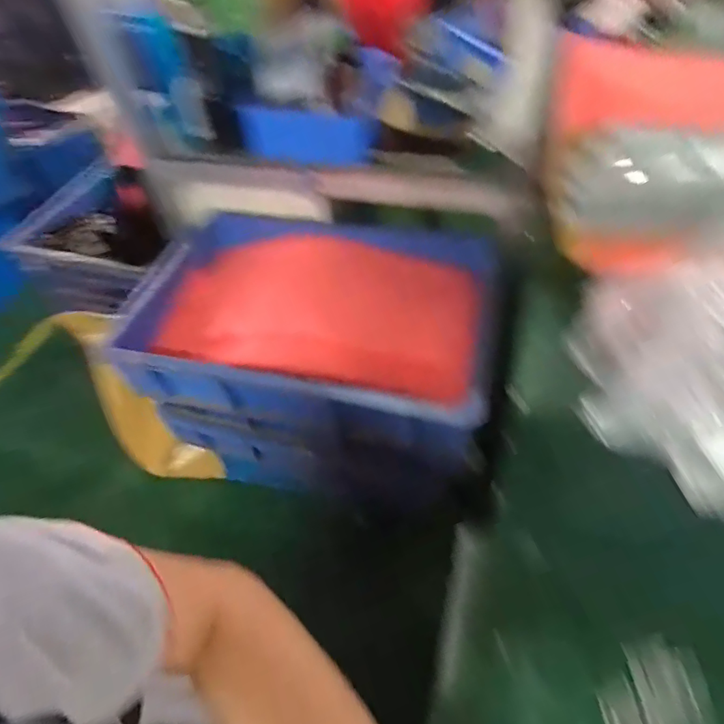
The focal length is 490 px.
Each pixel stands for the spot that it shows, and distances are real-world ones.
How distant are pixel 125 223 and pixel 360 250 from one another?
2.009 ft

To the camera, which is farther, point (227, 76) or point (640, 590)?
point (227, 76)

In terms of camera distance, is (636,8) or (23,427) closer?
(636,8)

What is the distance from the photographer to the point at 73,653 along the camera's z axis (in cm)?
22.8

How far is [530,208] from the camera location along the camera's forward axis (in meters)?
0.807

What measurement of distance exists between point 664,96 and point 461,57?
39.7 centimetres

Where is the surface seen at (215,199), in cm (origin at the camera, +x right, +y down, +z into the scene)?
(-29.8, -33.0, 99.4)

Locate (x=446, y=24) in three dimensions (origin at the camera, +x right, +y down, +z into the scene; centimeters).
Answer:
(16.6, -66.0, 95.2)

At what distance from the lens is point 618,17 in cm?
106.3

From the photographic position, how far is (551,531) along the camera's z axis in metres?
0.528

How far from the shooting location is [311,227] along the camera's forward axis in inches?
39.46

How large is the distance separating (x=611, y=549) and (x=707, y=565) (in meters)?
0.081

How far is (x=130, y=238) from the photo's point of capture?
1.219 metres

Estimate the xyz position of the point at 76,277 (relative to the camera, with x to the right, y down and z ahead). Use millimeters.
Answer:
(-689, -205, 1181)

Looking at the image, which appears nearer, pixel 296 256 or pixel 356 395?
pixel 356 395

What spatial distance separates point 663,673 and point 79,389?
71.38 inches

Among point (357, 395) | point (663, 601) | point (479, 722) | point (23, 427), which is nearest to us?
point (479, 722)

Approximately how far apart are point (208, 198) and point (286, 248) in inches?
7.22

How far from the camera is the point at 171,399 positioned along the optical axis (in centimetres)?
85.5

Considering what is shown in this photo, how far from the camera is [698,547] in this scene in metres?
0.470

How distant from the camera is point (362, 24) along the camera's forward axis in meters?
1.467

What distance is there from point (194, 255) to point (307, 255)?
228 mm

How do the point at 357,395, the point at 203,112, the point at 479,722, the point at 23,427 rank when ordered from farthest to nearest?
the point at 23,427
the point at 203,112
the point at 357,395
the point at 479,722
